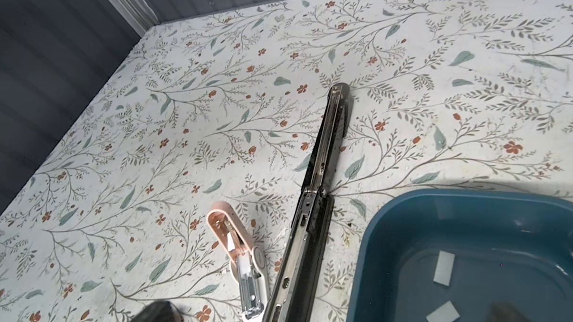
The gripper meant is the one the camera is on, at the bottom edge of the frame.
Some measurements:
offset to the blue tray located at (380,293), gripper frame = 41 millimeters right, 129 millimeters down, 111 millimeters forward
